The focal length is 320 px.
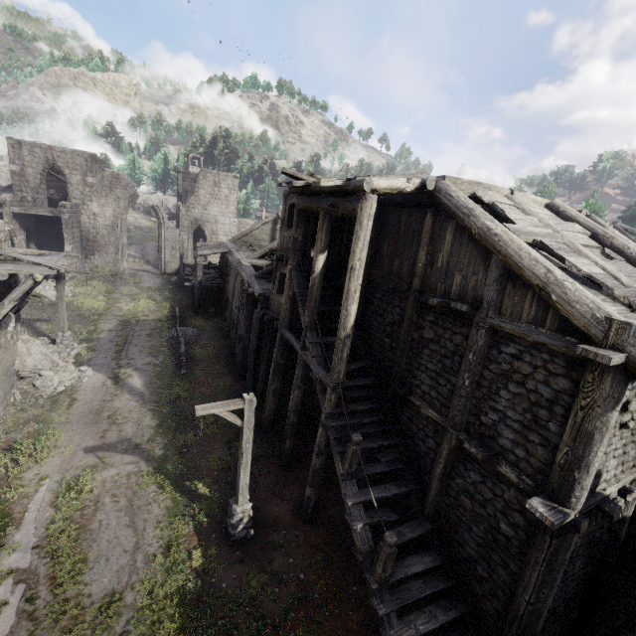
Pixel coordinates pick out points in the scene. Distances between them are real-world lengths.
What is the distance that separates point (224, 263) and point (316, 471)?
838 inches

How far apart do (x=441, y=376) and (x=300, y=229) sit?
285 inches

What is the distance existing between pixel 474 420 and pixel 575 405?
88.0 inches

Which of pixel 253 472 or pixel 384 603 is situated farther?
pixel 253 472

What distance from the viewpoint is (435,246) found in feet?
28.6

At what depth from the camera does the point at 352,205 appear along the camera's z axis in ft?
27.3

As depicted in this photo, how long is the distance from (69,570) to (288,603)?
18.9 feet

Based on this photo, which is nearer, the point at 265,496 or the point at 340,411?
the point at 340,411

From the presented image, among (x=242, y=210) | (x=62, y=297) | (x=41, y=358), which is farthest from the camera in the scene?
(x=242, y=210)

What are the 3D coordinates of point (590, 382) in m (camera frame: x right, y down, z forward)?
(4.58, 1.08, 5.34)

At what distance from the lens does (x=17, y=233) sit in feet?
79.8

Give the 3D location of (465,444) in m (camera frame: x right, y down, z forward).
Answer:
(3.29, 2.83, 7.10)

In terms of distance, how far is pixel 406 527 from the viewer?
8312 mm

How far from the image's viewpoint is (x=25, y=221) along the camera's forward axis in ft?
84.9

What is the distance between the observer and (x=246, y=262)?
20.0 m

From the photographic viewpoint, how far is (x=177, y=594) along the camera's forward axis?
8109 mm

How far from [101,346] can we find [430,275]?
1912cm

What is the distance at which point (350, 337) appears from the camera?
29.0ft

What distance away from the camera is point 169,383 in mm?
16891

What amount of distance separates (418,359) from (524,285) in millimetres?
3478

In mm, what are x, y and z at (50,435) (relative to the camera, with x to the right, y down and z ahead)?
(-10198, 4484, 12109)

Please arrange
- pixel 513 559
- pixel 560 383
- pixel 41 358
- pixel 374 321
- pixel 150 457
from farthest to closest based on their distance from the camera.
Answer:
pixel 41 358 > pixel 150 457 > pixel 374 321 > pixel 513 559 > pixel 560 383

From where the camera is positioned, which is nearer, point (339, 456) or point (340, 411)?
point (339, 456)
